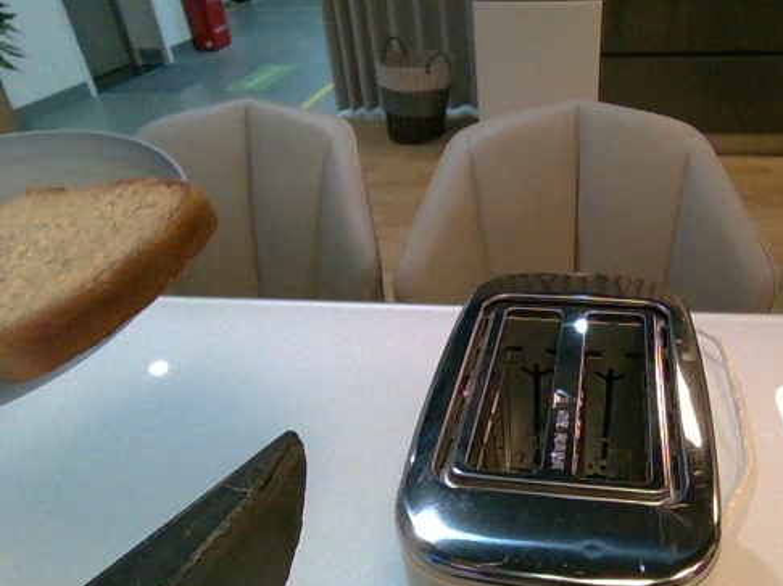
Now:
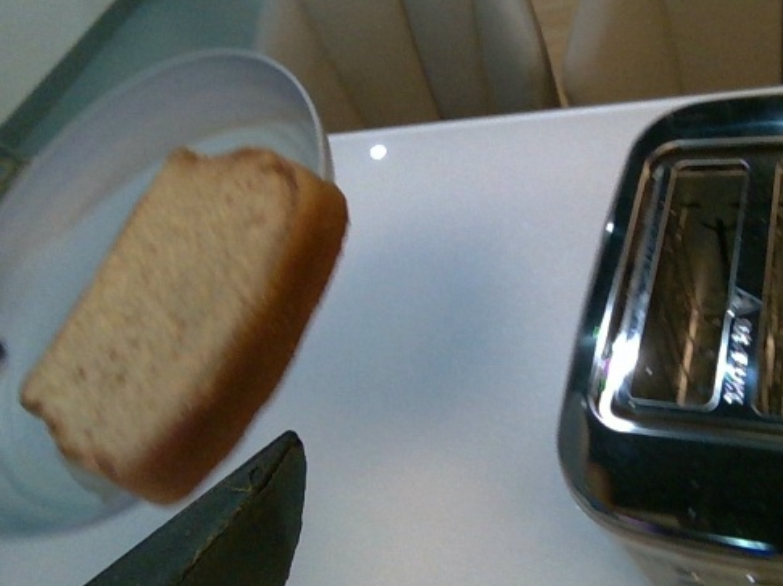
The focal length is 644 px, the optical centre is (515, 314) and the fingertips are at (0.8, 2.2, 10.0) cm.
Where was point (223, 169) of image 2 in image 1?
[100, 191]
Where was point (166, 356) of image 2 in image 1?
[44, 277]
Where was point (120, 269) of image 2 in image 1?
out of view
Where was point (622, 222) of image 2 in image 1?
[462, 344]
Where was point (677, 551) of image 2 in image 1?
out of view
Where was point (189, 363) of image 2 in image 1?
[76, 274]
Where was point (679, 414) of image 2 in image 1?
[510, 477]
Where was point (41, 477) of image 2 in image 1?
out of view
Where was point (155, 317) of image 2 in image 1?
[26, 265]
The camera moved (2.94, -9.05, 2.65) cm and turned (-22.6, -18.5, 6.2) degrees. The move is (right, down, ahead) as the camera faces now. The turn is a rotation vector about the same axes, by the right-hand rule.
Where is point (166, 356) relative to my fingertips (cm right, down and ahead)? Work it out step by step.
Match in image 1: (44, 277)
Lens distortion: small
Corrected for the turn = (44, 277) rotated by (22.6, 18.5, -6.2) degrees = (272, 69)
Disparity in y = 69 - 356 = -287 px
Pixels from centre = 69 - 314 = -245 px
Depth = (focal length * move down - pixels from centre * move ahead) / disparity = (644 * (-9.05) - (-245) * 2.65) / (-287) = (-5828.2 - (-649.25)) / (-287) = -5178.95 / (-287) = 18.0 cm
Right of the camera = (x - centre x) * depth / focal length = (166 - 515) * 18.0 / 644 = -9.8 cm
Down from the camera = (y - centre y) * depth / focal length = (356 - 314) * 18.0 / 644 = 1.2 cm
Offset = (right, down, depth) - fingertips = (-9.8, 1.2, 18.0) - (0.8, 2.2, 10.0) = (-10.6, -1.0, 8.0) cm
If I closed now, would that point be between the fingertips? no
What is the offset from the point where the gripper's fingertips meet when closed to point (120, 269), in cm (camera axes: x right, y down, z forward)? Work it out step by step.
Match in image 1: out of view, so can't triangulate
Depth by eye ~ 23.9 cm
Right of the camera ~ -14.9 cm
Down from the camera ~ -1.7 cm
Offset = (right, down, depth) - fingertips = (-14.9, -1.7, 23.9) - (0.8, 2.2, 10.0) = (-15.7, -3.9, 13.9) cm
If I closed now, would that point be between the fingertips? no
